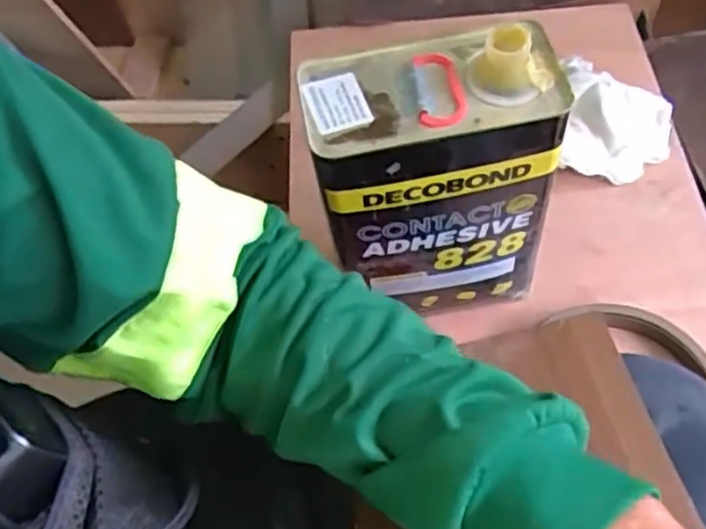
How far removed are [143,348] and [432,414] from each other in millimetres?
131

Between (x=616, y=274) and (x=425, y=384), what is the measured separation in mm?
395

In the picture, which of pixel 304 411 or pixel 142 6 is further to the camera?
pixel 142 6

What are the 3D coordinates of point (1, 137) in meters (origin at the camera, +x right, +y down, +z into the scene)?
(-0.123, -0.045, 0.259)

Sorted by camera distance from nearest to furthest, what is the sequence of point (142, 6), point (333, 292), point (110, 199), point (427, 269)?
point (110, 199), point (333, 292), point (427, 269), point (142, 6)

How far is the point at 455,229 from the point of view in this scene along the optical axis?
0.50 meters

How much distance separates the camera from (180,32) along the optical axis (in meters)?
1.03

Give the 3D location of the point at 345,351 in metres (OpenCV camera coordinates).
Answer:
(-0.003, 0.038, 0.312)

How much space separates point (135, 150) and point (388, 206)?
0.19 metres

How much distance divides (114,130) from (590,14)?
64.6 centimetres

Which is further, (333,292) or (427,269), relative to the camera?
(427,269)

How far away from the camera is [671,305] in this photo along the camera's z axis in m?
0.60

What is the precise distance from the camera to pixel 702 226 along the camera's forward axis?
625 mm

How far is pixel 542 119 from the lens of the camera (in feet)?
1.37

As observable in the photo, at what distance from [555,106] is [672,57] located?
1.399 ft

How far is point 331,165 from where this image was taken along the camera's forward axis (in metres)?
0.42

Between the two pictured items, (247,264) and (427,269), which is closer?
(247,264)

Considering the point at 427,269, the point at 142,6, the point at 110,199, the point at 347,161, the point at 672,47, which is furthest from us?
the point at 142,6

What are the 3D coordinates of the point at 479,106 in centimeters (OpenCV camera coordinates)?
(7.9, -9.8, 42.6)

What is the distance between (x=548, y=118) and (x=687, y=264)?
279mm

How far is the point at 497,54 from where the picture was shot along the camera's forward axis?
0.42 meters

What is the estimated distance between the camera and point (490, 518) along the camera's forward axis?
0.26 meters

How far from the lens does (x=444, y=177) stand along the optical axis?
1.456 ft
